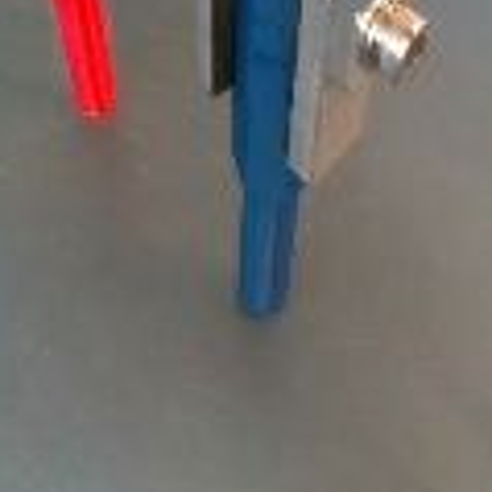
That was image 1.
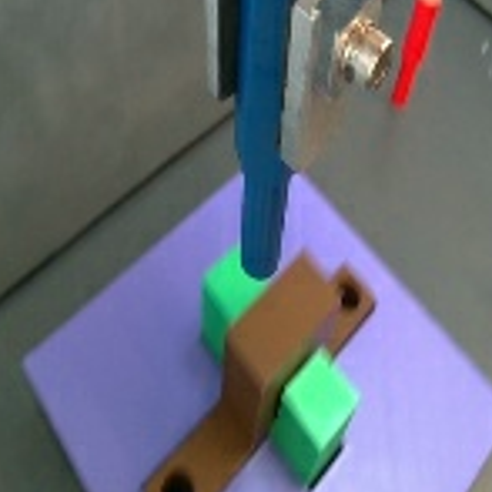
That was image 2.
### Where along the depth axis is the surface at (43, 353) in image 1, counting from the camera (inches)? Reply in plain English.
Along the camera's viewing axis, the surface at (43, 353) in image 1 is 7.5 in out.

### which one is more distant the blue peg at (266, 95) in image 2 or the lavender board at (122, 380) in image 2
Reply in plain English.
When the blue peg at (266, 95) in image 2 and the lavender board at (122, 380) in image 2 are compared by camera distance, the farther is the lavender board.

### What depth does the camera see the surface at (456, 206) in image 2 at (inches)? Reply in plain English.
The depth of the surface at (456, 206) in image 2 is 19.3 in.

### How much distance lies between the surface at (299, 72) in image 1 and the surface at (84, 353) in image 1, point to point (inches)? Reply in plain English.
The distance from the surface at (299, 72) in image 1 to the surface at (84, 353) in image 1 is 3.8 in.

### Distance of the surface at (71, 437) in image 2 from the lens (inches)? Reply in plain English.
The depth of the surface at (71, 437) in image 2 is 12.6 in.

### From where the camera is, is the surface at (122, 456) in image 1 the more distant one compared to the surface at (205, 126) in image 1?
Nope

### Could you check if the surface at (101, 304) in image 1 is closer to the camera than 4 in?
Nope

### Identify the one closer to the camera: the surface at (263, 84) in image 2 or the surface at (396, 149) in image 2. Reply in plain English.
Between the surface at (263, 84) in image 2 and the surface at (396, 149) in image 2, the one more in the foreground is the surface at (263, 84) in image 2.

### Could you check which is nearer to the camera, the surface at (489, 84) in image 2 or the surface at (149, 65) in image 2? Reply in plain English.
Measured from the camera, the closer of the surface at (489, 84) in image 2 and the surface at (149, 65) in image 2 is the surface at (149, 65) in image 2.

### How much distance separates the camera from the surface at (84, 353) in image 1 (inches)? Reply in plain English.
The picture puts the surface at (84, 353) in image 1 at a depth of 7.5 in.

